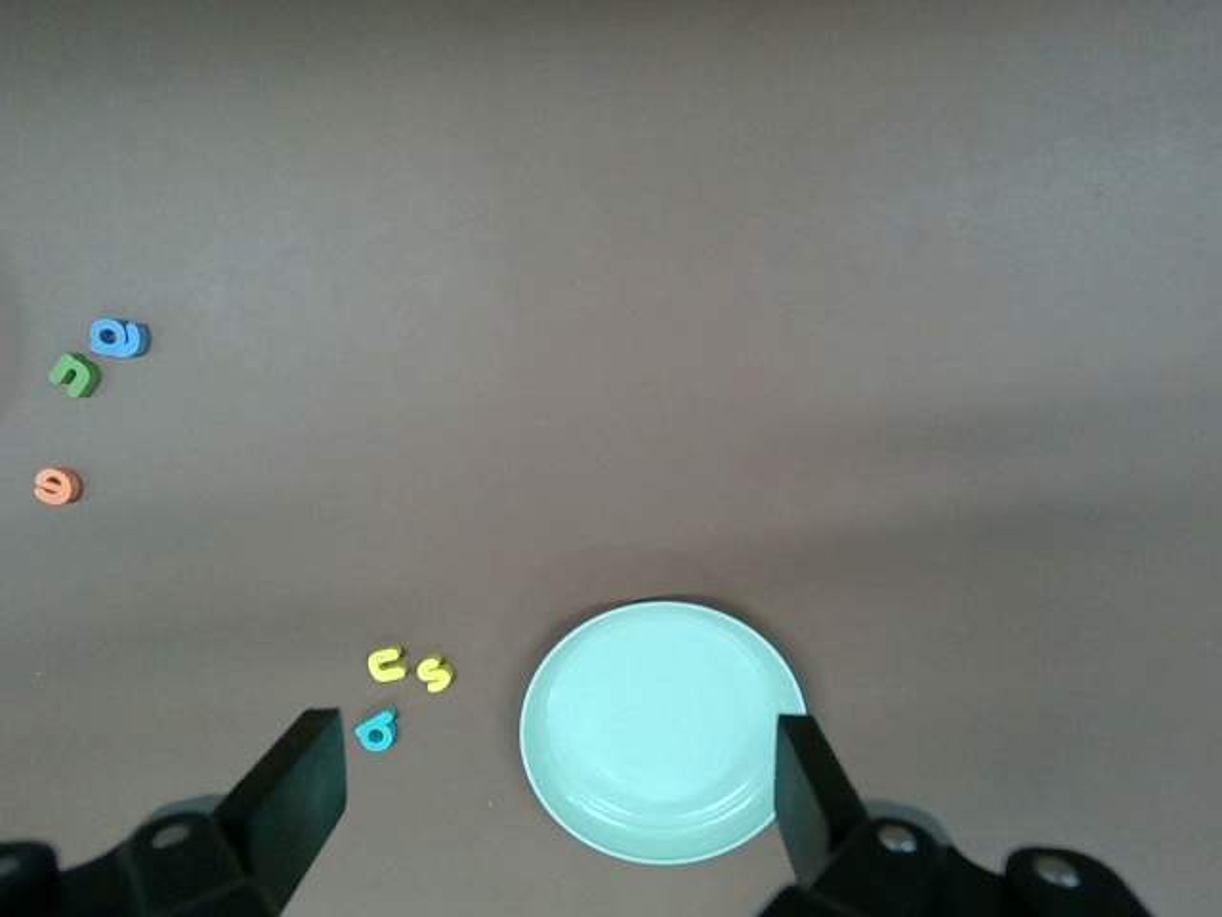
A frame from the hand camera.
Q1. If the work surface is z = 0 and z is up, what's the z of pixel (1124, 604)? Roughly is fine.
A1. It's 0.00 metres up.

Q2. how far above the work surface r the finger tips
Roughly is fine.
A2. The tips are 0.34 metres up.

